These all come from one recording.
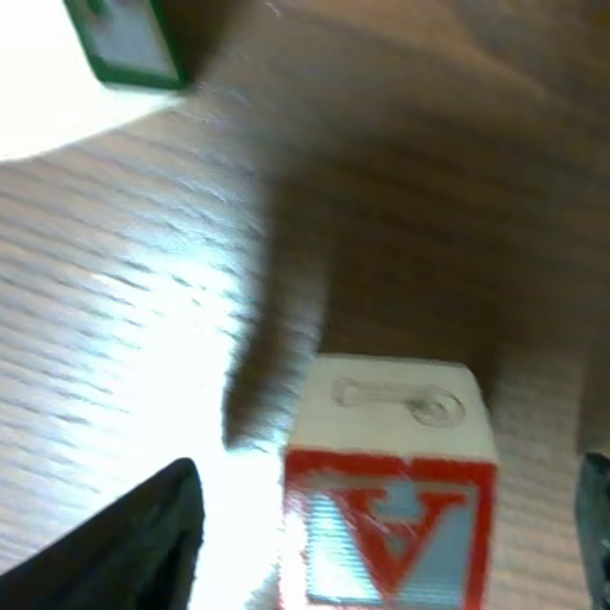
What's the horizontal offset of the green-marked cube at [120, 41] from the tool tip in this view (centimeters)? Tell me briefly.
3.2 centimetres to the left, approximately.

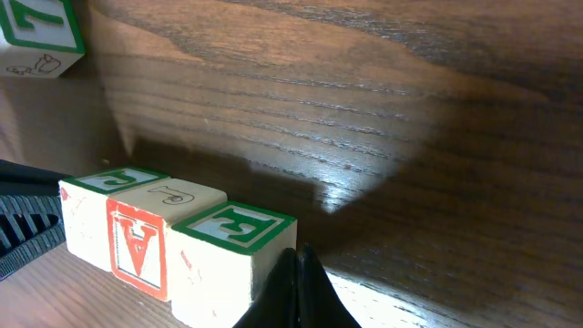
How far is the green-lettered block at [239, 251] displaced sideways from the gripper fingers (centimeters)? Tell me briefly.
It's 1.3 centimetres to the left.

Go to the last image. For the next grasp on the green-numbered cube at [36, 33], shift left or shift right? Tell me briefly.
For the green-numbered cube at [36, 33], it's left.

